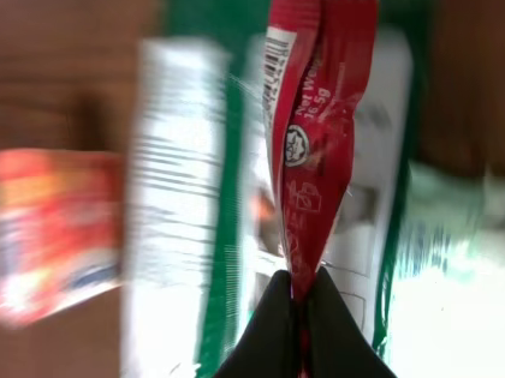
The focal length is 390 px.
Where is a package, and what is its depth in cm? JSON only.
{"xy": [47, 191], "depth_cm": 17.2}
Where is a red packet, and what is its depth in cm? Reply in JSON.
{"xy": [319, 41], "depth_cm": 8.2}
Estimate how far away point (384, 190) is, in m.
0.138
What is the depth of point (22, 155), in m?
0.165
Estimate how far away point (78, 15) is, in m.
0.216
